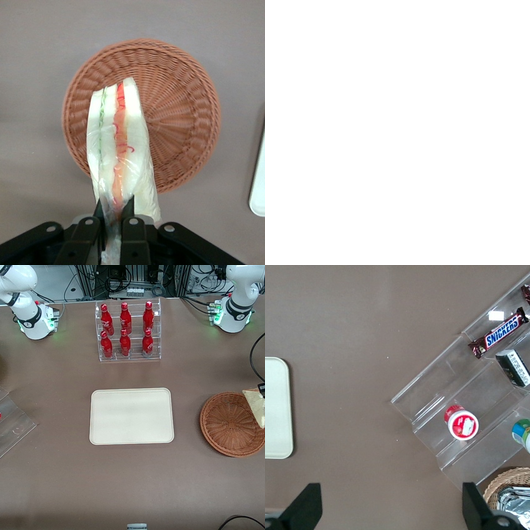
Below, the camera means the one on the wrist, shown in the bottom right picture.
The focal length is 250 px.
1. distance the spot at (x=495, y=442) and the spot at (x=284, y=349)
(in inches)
Around 21.0 in, point to point.
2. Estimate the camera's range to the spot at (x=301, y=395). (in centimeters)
Estimated at 61.6 cm.
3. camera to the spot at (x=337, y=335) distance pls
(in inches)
Somewhere near 23.2 in.
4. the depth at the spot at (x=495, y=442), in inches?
Close to 21.1 in.
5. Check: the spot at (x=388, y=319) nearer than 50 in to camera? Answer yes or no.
Yes.
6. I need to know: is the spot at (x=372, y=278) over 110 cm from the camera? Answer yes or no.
No.
